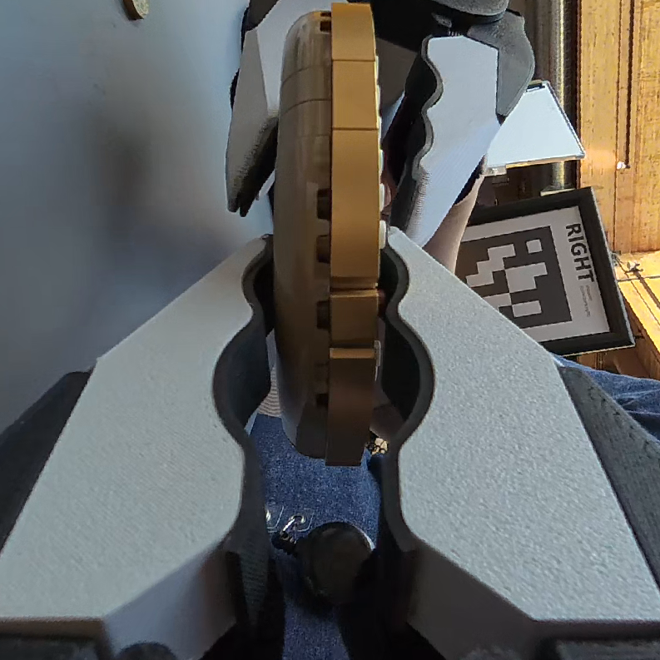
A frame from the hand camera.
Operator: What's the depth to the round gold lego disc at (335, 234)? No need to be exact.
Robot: approx. 109 millimetres
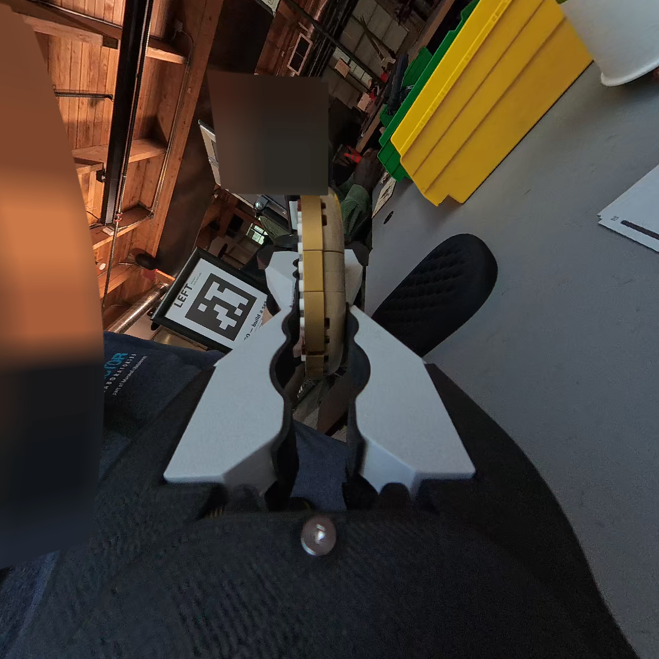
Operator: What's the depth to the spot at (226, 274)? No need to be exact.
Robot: approx. 875 millimetres
